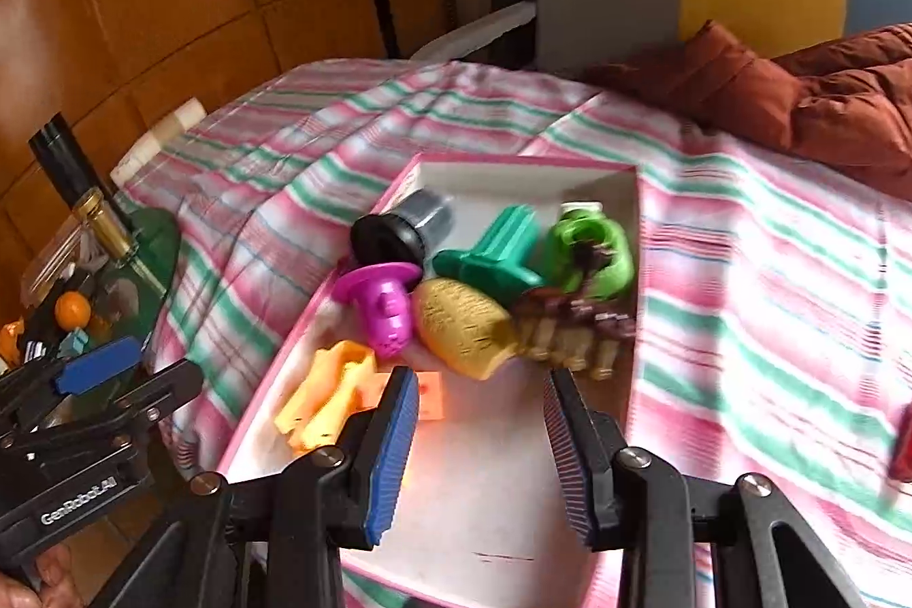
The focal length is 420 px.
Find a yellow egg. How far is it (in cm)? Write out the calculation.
Position in the image: (464, 326)
Endpoints: (436, 355), (487, 295)
Apparent span = √((487 − 436)² + (355 − 295)²) = 79 px
Physical span ≈ 4.3 cm
Depth = focal length × physical span ÷ apparent span = 420 × 4.3 ÷ 79 = 22.9 cm
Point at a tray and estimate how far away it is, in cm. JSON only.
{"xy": [480, 538], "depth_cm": 16.4}
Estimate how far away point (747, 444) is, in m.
0.17
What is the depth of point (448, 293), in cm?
23.5
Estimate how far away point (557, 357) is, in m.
0.18
